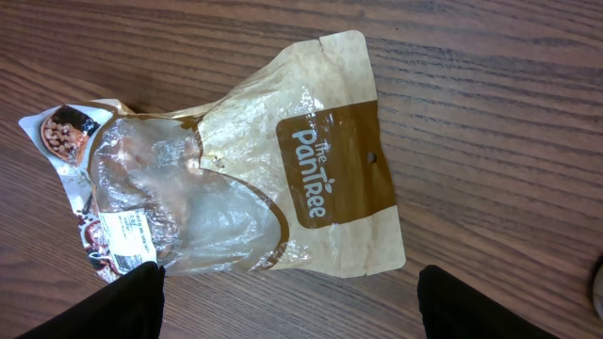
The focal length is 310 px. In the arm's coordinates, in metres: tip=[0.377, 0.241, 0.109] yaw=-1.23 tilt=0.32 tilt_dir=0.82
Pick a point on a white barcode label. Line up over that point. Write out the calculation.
White barcode label: pixel (124, 225)
Spot straight below the gripper: (322, 206)
Offset right in the image ≈ -0.131 m
Offset up in the image ≈ -0.018 m
Image right, in the arm's axes = (cos(yaw), sin(yaw)) = (cos(-1.23), sin(-1.23)) = (0.334, -0.942)
Image up, in the arm's axes = (-sin(yaw), cos(yaw)) = (0.942, 0.334)
Move = offset right × image right + offset up × image up = -0.131 × (0.334, -0.942) + (-0.018) × (0.942, 0.334) = (-0.061, 0.117) m
Target = tip + move = (0.377, 0.241) + (-0.061, 0.117) = (0.316, 0.358) m
Length of the move = √((-0.061)² + 0.117²) = 0.132 m
Lined up before moving (within 0.02 m)? 0.132 ≥ 0.02, so no
